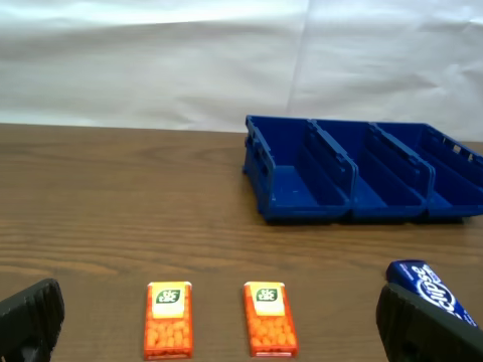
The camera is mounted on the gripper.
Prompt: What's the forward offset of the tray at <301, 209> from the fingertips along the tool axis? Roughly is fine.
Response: It's 251 millimetres.

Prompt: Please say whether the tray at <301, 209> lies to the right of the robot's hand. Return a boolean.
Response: True

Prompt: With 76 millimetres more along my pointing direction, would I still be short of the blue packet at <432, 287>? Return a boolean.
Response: True

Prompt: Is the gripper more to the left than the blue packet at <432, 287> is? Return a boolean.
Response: True

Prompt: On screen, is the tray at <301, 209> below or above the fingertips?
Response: The tray at <301, 209> appears above the fingertips in the picture.

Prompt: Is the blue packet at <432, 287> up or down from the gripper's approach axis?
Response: Move the gripper down.

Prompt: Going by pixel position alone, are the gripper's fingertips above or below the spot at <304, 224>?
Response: The gripper's fingertips appear below the spot at <304, 224> in the camera image.

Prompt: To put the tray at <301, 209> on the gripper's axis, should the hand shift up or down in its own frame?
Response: You'd move down.

